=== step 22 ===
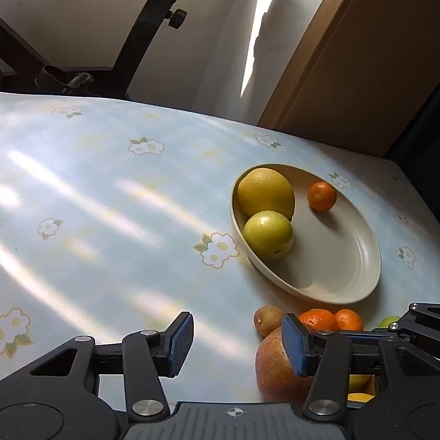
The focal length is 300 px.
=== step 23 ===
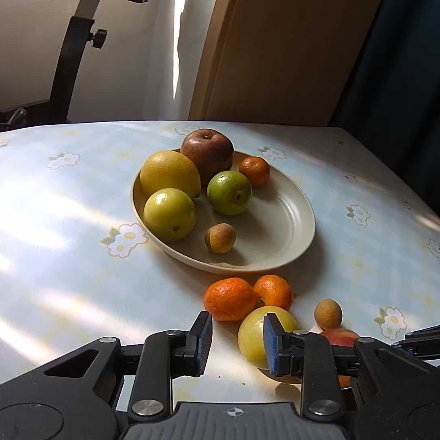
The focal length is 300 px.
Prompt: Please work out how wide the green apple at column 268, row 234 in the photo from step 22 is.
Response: Close to 43 mm.

